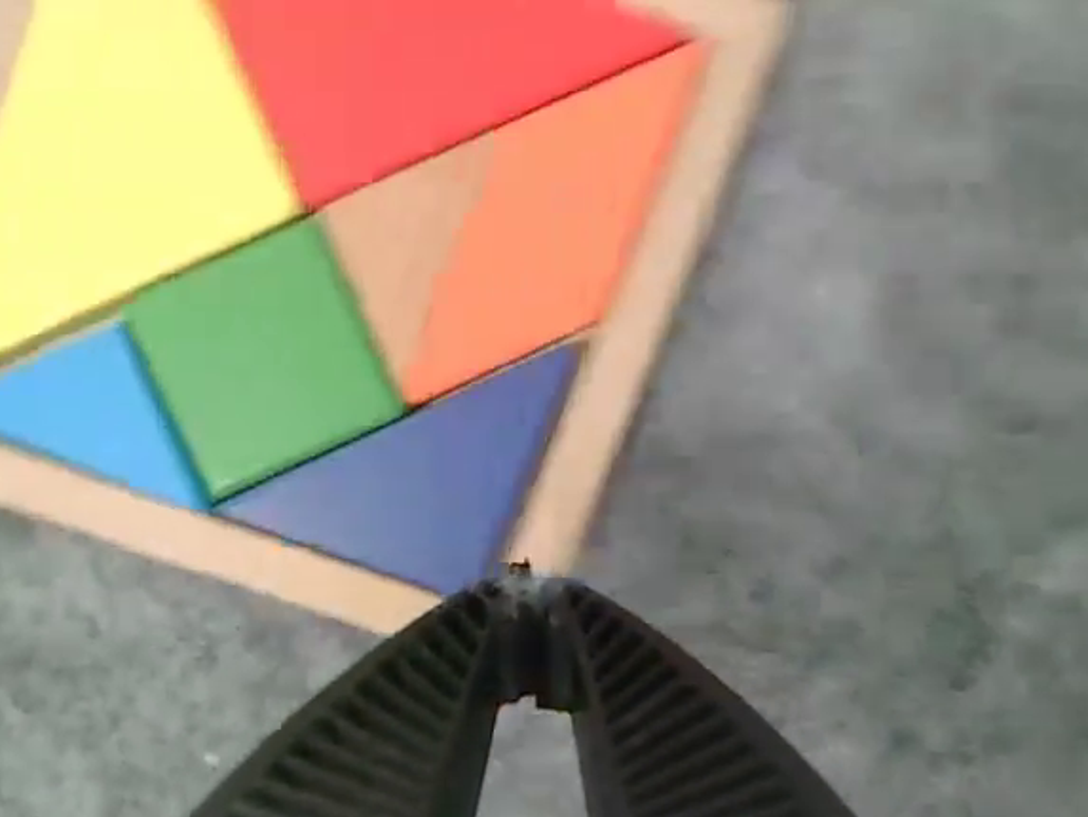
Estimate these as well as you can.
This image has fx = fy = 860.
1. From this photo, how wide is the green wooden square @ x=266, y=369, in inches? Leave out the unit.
1.4
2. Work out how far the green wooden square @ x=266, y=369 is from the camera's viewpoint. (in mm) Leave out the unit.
143
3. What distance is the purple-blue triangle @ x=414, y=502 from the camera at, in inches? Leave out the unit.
5.9
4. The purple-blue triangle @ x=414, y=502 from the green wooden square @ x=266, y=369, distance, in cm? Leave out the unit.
3.3
